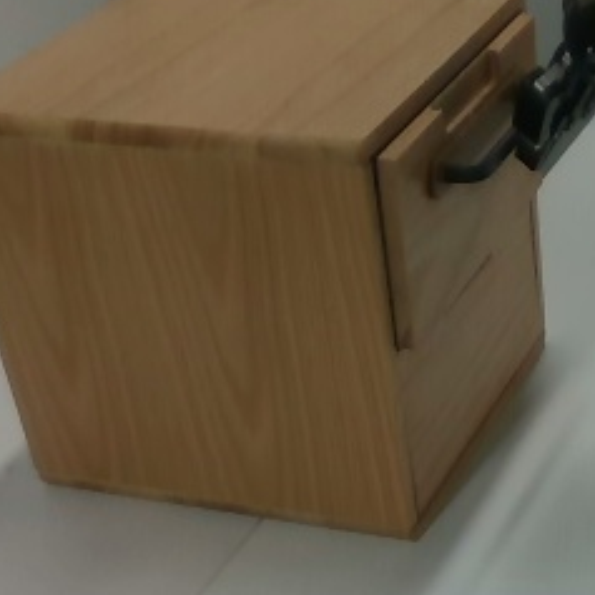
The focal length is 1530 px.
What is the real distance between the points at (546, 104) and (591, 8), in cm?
7.1
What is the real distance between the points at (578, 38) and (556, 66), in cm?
2.5
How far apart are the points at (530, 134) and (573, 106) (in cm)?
4.8
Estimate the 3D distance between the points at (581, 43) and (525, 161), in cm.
11.9
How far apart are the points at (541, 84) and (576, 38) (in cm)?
3.9
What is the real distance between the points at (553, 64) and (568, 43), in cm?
1.7
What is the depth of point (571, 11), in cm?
106.7
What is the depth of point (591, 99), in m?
1.138
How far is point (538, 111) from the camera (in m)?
1.097
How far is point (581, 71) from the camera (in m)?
1.091
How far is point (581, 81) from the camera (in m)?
1.104
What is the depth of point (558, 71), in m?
1.080
